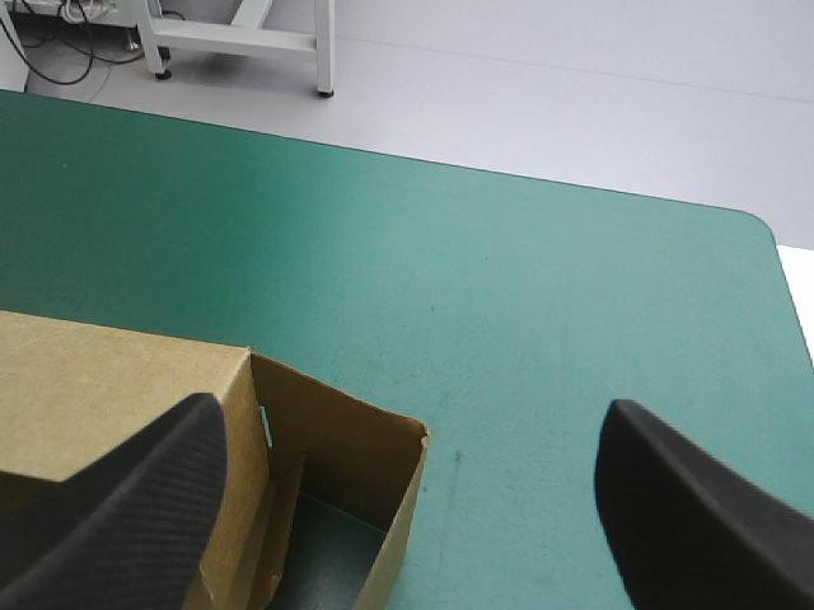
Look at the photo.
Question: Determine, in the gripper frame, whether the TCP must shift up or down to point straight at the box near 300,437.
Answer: Shift down.

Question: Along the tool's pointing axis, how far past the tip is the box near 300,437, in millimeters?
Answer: Roughly 255 millimeters ahead of the tips.

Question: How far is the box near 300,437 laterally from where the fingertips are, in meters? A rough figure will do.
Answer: About 0.07 meters to the left.

